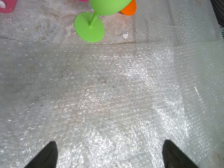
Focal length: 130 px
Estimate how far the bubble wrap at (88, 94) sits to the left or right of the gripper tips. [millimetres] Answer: Something like 44 millimetres to the left.
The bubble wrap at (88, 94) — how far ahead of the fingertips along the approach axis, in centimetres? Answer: 15 centimetres more.
